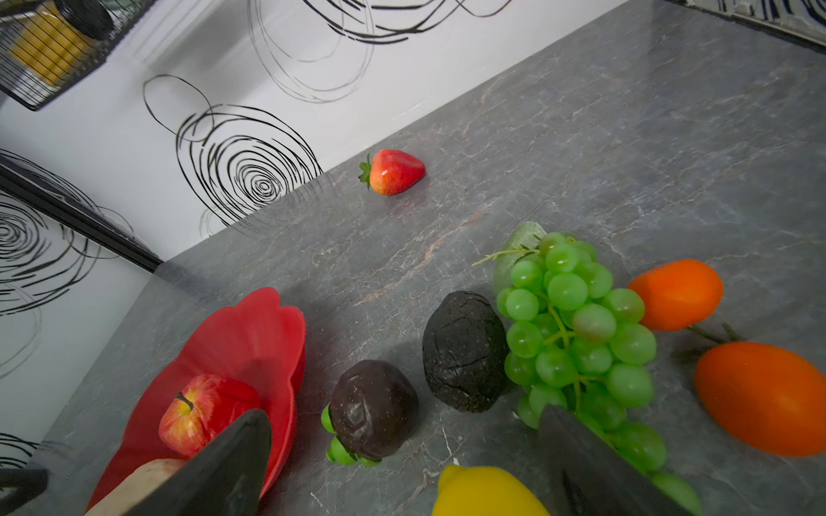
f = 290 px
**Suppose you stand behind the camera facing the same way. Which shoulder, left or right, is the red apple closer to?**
left

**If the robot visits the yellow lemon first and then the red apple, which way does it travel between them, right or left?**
left

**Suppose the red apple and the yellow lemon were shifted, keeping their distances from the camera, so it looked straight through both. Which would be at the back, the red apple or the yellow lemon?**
the red apple

